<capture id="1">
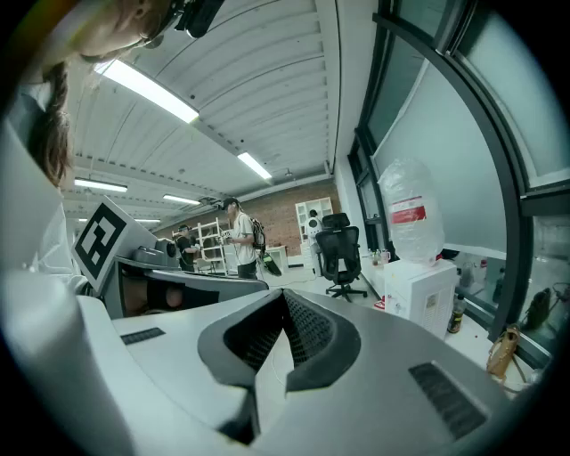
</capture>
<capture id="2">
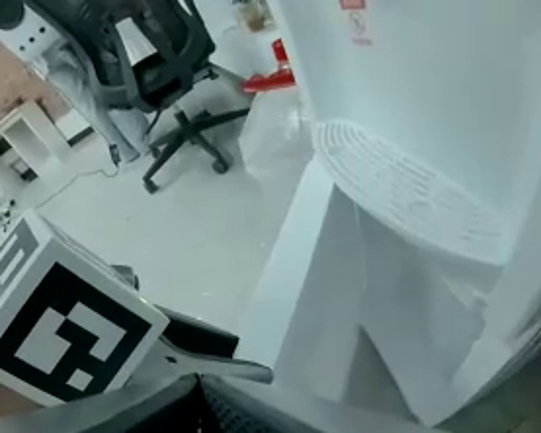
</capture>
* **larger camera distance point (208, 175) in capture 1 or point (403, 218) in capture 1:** Point (208, 175) in capture 1.
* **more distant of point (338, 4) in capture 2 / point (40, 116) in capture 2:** Point (40, 116) in capture 2.
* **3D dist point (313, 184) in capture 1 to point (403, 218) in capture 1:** 381 cm.
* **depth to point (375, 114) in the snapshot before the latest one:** 128 cm.
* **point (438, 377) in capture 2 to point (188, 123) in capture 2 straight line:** 137 cm.
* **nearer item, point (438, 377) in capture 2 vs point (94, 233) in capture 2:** Point (438, 377) in capture 2.
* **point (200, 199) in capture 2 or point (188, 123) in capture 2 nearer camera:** Point (200, 199) in capture 2.
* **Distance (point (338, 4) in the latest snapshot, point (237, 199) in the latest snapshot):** 90 cm.
